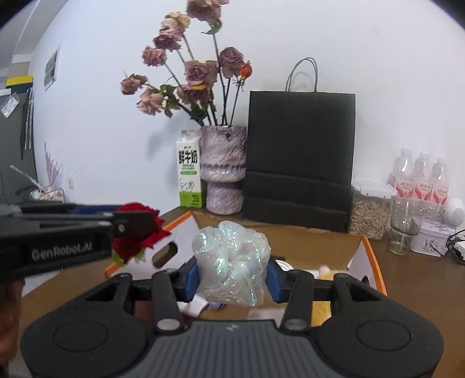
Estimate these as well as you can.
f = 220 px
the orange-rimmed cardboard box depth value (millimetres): 364
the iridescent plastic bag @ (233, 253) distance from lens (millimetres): 124
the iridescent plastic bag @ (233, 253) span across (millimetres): 41
